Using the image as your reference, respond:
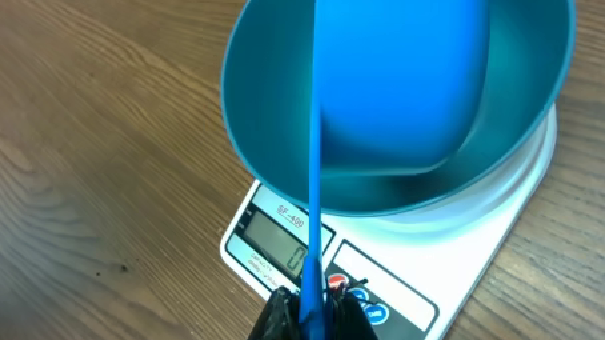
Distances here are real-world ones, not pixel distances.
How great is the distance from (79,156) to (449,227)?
359 mm

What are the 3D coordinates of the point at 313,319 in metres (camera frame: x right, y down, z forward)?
(0.002, 0.027, 0.078)

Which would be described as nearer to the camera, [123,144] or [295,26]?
[295,26]

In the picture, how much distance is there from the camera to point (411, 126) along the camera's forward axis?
0.11 metres

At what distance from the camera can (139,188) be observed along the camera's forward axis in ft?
1.24

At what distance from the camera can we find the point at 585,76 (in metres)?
0.25

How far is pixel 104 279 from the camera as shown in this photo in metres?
0.36

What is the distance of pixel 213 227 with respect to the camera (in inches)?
13.01

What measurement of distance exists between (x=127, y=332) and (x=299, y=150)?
20.4 cm

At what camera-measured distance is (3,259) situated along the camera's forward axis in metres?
0.43

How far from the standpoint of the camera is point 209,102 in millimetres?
374

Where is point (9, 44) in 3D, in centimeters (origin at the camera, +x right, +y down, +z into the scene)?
(-37.2, -16.0, 56.4)

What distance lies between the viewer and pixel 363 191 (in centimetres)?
22.8

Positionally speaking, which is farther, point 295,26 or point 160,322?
point 160,322

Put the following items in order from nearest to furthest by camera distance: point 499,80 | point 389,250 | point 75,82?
point 499,80 → point 389,250 → point 75,82

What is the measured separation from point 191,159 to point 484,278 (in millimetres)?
240

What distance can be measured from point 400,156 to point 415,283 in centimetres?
14.0

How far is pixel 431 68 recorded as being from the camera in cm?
10.0

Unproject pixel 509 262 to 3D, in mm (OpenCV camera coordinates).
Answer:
(115, 51, 234)

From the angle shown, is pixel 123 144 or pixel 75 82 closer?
pixel 123 144

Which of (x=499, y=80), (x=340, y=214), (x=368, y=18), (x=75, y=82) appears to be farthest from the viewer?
(x=75, y=82)

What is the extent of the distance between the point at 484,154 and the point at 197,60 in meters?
0.28

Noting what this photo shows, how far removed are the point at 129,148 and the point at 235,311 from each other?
0.19 meters
